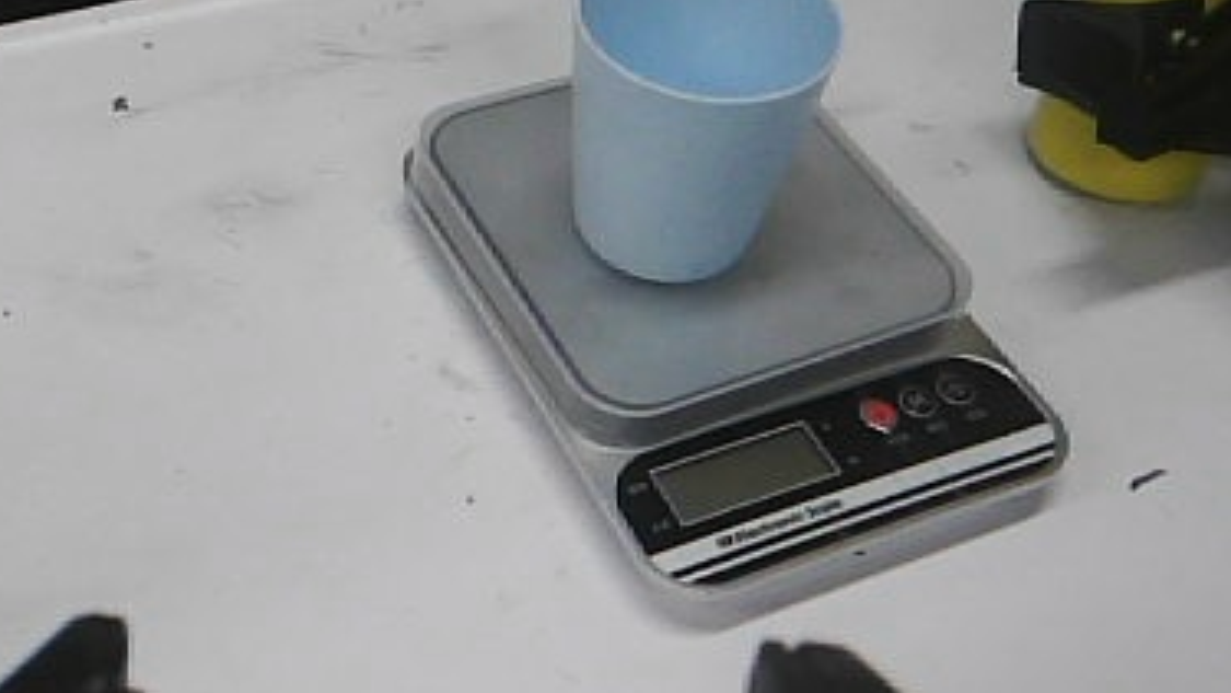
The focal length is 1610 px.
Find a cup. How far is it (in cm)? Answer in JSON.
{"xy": [707, 47], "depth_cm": 48.5}
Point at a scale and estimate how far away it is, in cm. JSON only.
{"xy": [786, 425], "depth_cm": 48.2}
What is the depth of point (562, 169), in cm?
52.8
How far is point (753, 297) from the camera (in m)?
0.496
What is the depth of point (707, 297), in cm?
49.4
